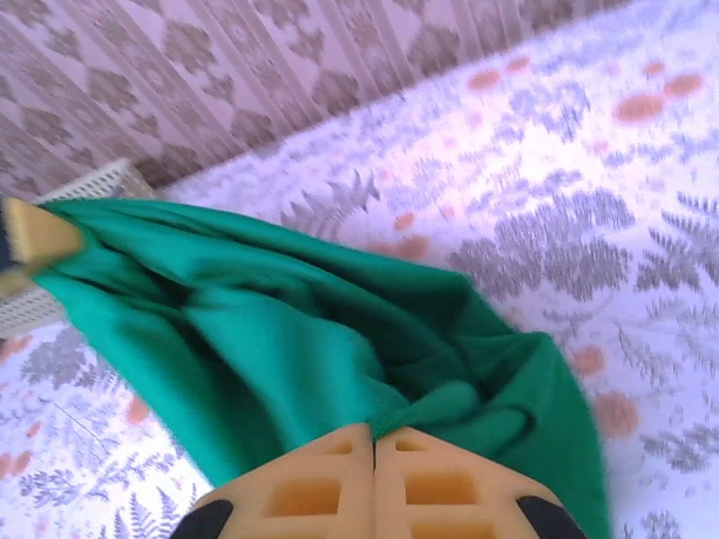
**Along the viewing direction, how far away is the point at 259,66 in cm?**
60 cm from the camera.

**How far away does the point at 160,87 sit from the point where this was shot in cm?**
Approximately 63 cm.

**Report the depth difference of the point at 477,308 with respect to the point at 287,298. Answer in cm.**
Around 7 cm deeper.

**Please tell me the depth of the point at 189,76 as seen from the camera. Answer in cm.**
Close to 62 cm.

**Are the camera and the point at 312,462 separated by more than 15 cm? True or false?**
False.

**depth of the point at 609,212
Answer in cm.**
The camera is 37 cm from the point at 609,212.

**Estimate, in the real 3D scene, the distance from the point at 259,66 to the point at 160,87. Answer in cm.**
It's about 15 cm.

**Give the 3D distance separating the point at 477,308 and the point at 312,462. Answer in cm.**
Approximately 25 cm.

